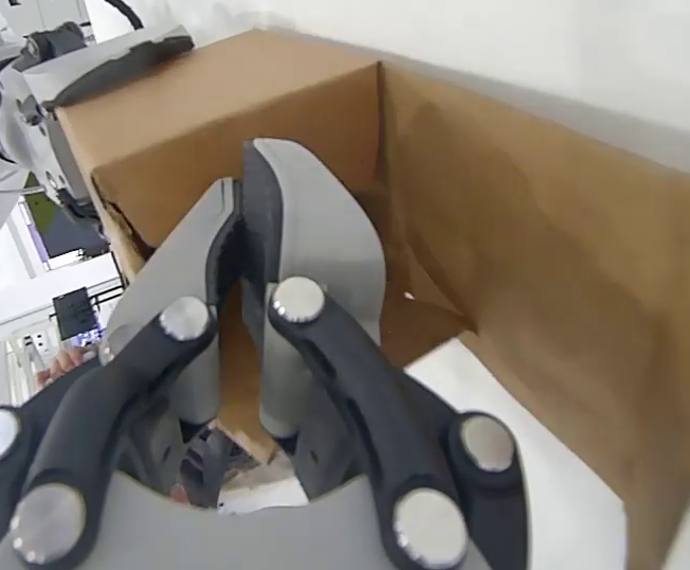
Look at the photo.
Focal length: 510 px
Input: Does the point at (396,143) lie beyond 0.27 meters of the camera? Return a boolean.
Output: false
